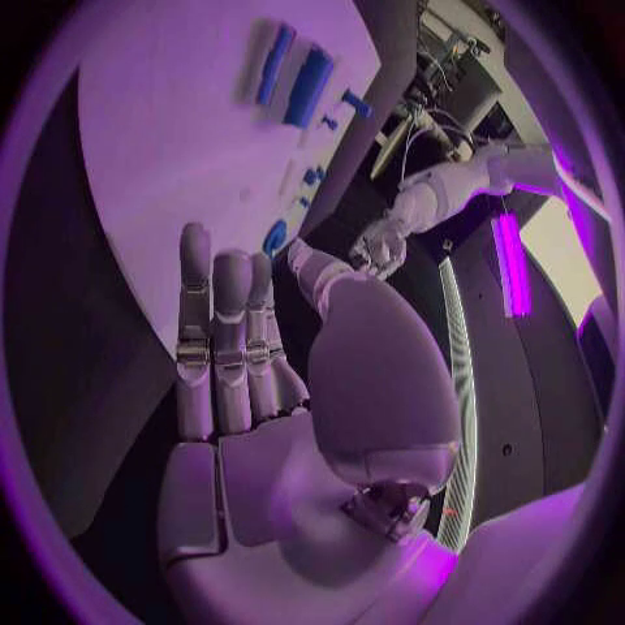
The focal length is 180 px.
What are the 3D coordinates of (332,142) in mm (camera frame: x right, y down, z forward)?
(44, -249, 264)

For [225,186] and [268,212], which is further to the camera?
[268,212]

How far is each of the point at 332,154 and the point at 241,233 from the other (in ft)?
0.795

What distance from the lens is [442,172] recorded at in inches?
11.47

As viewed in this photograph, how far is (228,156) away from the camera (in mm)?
116

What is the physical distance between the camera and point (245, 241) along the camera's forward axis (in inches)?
9.42

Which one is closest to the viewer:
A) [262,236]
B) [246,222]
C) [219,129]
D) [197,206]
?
[219,129]

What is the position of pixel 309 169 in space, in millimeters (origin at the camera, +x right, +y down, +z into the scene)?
(1, -188, 255)

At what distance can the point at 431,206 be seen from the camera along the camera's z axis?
12.27 inches

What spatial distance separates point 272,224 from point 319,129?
14.8 centimetres

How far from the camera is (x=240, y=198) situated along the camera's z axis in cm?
16.6

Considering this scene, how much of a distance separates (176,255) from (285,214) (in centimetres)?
22.9

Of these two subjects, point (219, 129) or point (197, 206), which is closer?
point (219, 129)

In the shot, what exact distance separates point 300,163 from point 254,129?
0.123 metres

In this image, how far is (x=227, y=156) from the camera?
11.5 centimetres

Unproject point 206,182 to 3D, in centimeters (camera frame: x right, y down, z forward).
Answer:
(-8.3, -8.4, 11.4)

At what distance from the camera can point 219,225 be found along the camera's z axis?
6.38 inches

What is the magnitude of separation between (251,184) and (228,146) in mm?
59

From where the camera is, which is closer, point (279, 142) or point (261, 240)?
point (279, 142)

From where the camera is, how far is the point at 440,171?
0.292m

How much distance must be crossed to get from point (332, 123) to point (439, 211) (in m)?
0.311

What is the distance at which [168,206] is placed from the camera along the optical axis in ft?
0.309

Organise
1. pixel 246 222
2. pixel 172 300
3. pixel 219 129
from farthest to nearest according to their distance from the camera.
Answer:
pixel 246 222 > pixel 172 300 > pixel 219 129
